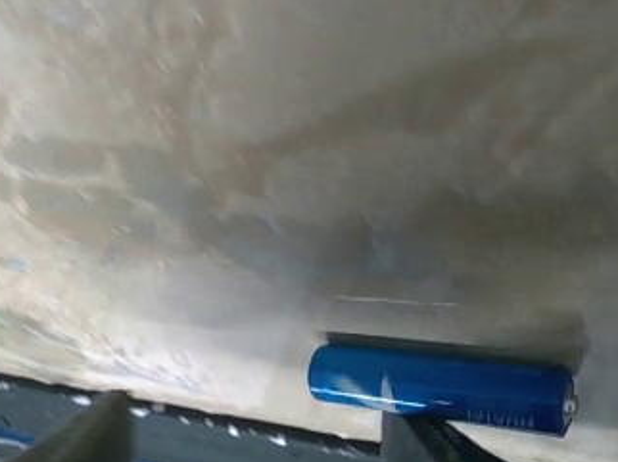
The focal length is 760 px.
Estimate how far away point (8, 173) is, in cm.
12.0
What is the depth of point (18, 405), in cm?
27.3
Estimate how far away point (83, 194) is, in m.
0.118
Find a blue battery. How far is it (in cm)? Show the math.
Location: (499, 393)
Opposite edges: (309, 366), (575, 403)
Apparent size = sqrt((575 - 309)^2 + (403 - 366)^2) = 269 px
Actual size: about 4.5 cm
Distance = focal length * actual size / apparent size = 760 * 4.5 / 269 = 12.7 cm
